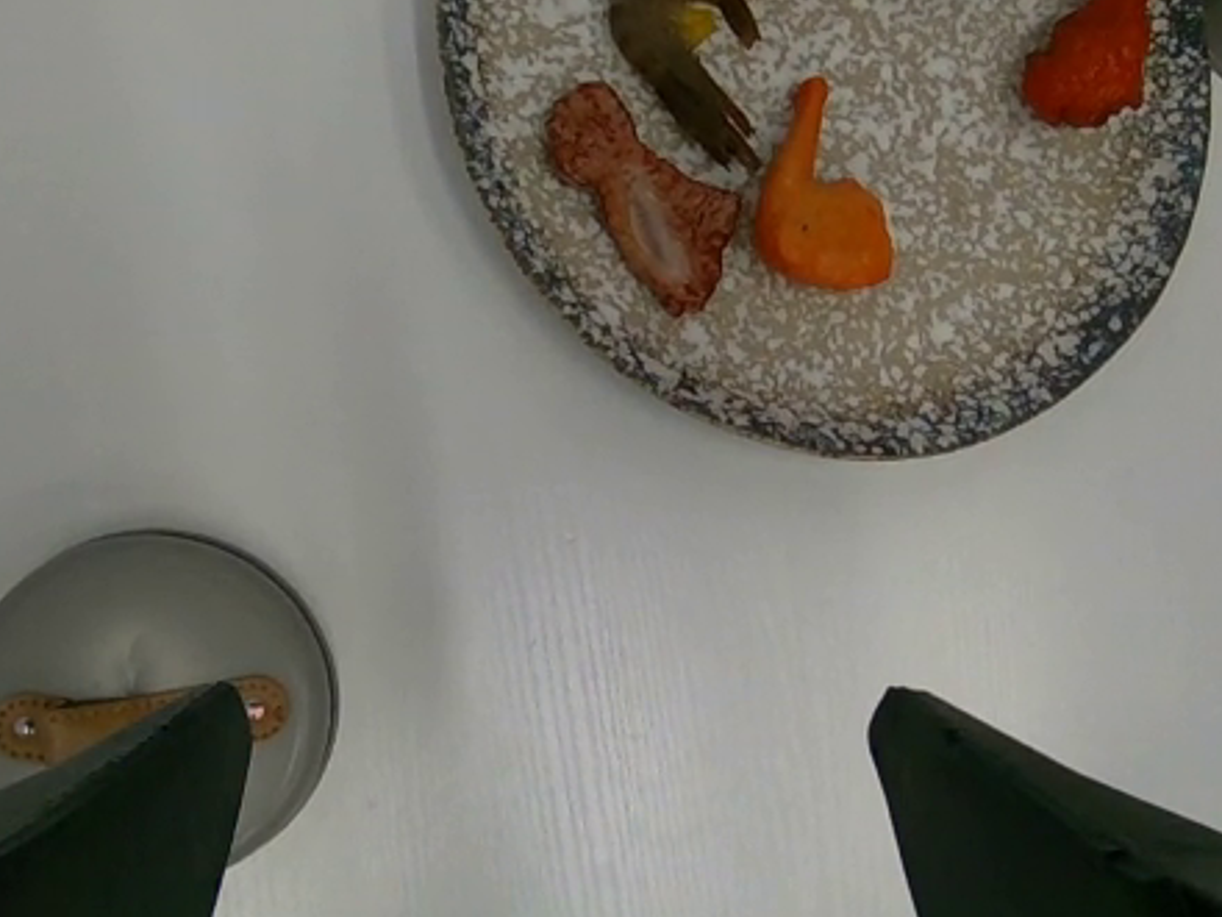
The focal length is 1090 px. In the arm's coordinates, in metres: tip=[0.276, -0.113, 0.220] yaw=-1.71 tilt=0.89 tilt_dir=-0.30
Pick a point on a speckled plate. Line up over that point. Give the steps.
Speckled plate: at (1037, 234)
Going straight down, the gripper lands at: (448, 641)
Error right in the image ≈ 0.207 m
Error up in the image ≈ 0.147 m
Image right, in the arm's axes = (cos(yaw), sin(yaw)) = (cos(-1.71), sin(-1.71)) = (-0.139, -0.990)
Image up, in the arm's axes = (-sin(yaw), cos(yaw)) = (0.990, -0.139)
Move = error right · image right + error up · image up = 0.207 · (-0.139, -0.990) + 0.147 · (0.990, -0.139) = (0.117, -0.225) m
Goal = tip + move = (0.276, -0.113) + (0.117, -0.225) = (0.393, -0.338) m
Length of the move = √(0.117² + (-0.225)²) = 0.254 m
Lined up already (within 0.02 m)? 0.254 ≥ 0.02, so no
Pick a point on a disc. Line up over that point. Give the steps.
Disc: at (154, 609)
Going straight down, the gripper lands at: (448, 641)
Error right in the image ≈ -0.087 m
Error up in the image ≈ 0.010 m
Image right, in the arm's axes = (cos(yaw), sin(yaw)) = (cos(-1.71), sin(-1.71)) = (-0.139, -0.990)
Image up, in the arm's axes = (-sin(yaw), cos(yaw)) = (0.990, -0.139)
Move = error right · image right + error up · image up = -0.087 · (-0.139, -0.990) + 0.010 · (0.990, -0.139) = (0.022, 0.085) m
Goal = tip + move = (0.276, -0.113) + (0.022, 0.085) = (0.298, -0.028) m
Length of the move = √(0.022² + 0.085²) = 0.088 m
Lined up already (within 0.02 m)? 0.088 ≥ 0.02, so no
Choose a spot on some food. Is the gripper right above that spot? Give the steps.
Food: at (673, 226)
Going straight down, the gripper lands at: (448, 641)
Error right in the image ≈ 0.069 m
Error up in the image ≈ 0.136 m
Image right, in the arm's axes = (cos(yaw), sin(yaw)) = (cos(-1.71), sin(-1.71)) = (-0.139, -0.990)
Image up, in the arm's axes = (-sin(yaw), cos(yaw)) = (0.990, -0.139)
Move = error right · image right + error up · image up = 0.069 · (-0.139, -0.990) + 0.136 · (0.990, -0.139) = (0.125, -0.087) m
Goal = tip + move = (0.276, -0.113) + (0.125, -0.087) = (0.401, -0.200) m
Length of the move = √(0.125² + (-0.087)²) = 0.152 m
Lined up (within 0.02 m)? 0.152 ≥ 0.02, so no
